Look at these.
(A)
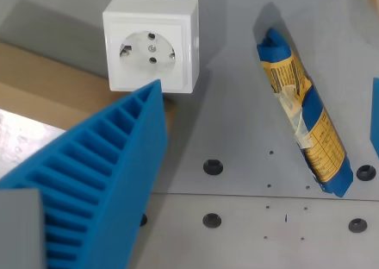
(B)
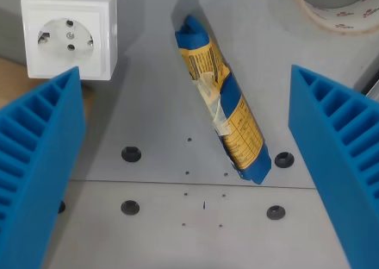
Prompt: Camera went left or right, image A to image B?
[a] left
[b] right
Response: b

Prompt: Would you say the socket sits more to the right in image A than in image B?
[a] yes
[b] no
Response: a

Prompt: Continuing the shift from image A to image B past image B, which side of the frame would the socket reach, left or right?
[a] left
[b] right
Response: a

